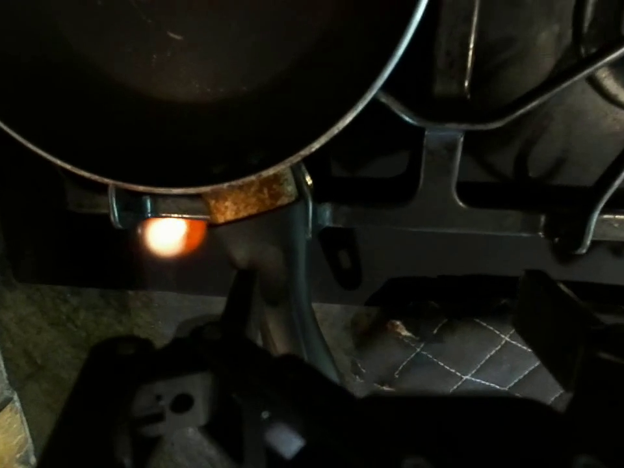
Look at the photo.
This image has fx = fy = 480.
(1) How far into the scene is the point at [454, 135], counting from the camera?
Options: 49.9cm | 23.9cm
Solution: 23.9cm
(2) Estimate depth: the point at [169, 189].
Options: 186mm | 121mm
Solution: 186mm
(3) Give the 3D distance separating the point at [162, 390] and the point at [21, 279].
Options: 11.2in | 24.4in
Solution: 11.2in
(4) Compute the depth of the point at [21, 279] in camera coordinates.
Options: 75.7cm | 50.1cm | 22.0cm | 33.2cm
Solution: 33.2cm
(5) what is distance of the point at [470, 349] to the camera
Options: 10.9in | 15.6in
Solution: 10.9in
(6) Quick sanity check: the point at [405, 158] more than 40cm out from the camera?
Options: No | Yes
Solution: No
